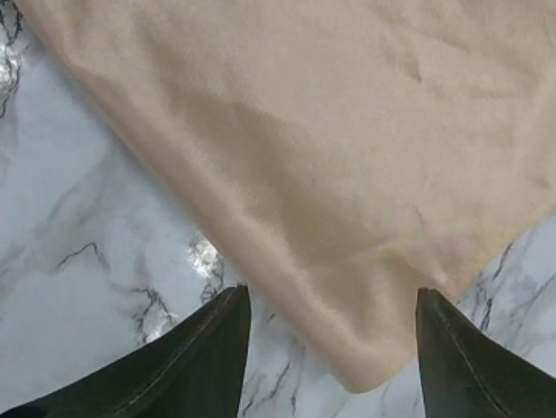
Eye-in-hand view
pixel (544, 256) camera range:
29.1 centimeters
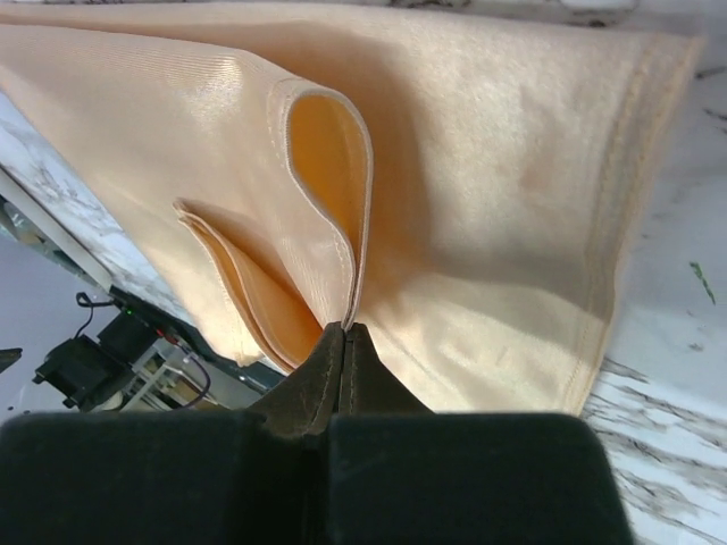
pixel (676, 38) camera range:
6.8 centimeters
